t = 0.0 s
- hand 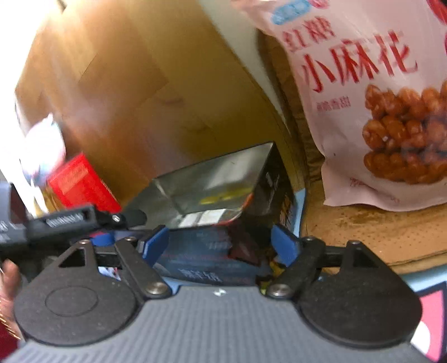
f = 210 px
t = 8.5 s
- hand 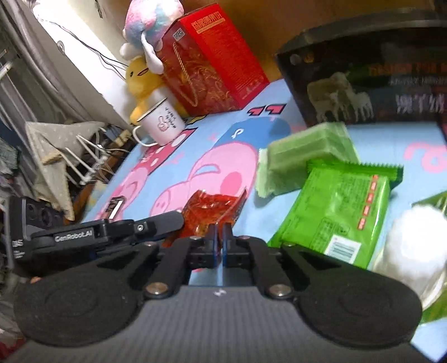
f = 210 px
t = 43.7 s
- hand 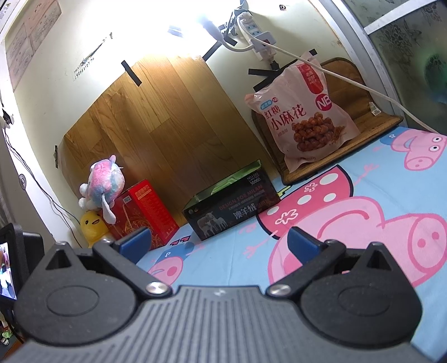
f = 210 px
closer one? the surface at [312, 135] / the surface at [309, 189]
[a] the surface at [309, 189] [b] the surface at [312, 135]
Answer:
a
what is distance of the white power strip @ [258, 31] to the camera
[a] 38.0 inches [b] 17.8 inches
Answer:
b
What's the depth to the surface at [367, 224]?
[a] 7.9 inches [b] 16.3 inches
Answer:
a
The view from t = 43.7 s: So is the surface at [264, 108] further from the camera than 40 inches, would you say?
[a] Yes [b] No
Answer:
b
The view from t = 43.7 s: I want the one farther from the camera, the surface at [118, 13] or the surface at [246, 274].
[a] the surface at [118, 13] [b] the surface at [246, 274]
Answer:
a
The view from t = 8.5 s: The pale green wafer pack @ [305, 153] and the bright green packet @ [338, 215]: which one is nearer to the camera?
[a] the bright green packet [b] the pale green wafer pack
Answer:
a
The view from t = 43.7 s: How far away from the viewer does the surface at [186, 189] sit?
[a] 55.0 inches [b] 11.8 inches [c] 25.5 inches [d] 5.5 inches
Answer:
c
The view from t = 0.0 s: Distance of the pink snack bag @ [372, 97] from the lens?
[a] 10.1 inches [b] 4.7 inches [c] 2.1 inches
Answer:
b
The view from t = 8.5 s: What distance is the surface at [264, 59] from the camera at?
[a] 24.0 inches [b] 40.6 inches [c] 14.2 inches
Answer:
c
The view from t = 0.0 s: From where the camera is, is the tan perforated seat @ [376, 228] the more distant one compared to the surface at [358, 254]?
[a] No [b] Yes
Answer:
b
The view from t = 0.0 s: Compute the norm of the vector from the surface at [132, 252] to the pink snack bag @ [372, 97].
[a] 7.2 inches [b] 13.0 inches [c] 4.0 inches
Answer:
a
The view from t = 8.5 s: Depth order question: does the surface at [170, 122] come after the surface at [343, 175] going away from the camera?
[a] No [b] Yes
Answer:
b
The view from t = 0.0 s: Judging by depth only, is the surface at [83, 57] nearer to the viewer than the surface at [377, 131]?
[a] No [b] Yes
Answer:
a
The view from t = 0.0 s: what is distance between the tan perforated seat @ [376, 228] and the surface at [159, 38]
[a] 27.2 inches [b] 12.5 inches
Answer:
b
